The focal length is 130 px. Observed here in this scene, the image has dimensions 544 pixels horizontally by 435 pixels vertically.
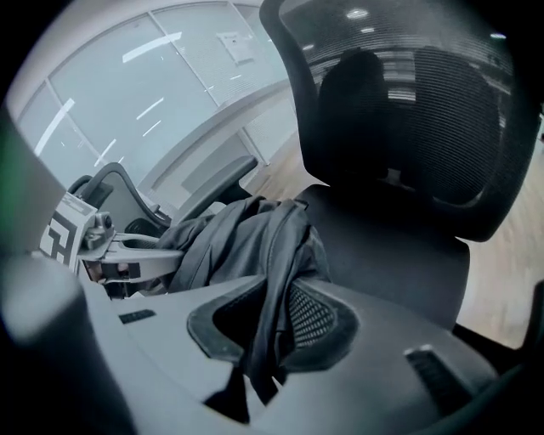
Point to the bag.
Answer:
(247, 234)

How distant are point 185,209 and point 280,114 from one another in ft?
6.175

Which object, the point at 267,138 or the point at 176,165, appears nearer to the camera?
the point at 176,165

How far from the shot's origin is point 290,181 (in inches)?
46.30

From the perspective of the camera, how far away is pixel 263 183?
1370 mm

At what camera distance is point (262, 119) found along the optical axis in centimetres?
133.1

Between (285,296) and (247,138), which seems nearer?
(285,296)

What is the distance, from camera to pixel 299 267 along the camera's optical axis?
0.105 metres

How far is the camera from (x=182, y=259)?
0.138 m

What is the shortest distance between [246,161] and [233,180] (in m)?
0.054

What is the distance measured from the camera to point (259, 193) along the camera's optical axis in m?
1.287

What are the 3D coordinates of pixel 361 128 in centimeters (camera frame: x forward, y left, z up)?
(18.7, -16.2, 16.5)

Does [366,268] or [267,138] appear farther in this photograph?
[267,138]

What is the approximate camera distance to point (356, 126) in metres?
0.191

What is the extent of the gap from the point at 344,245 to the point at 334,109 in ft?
0.931

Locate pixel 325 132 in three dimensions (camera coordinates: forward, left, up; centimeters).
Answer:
(24.8, -11.3, 18.6)

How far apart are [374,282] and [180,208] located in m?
0.440

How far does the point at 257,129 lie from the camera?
52.49 inches
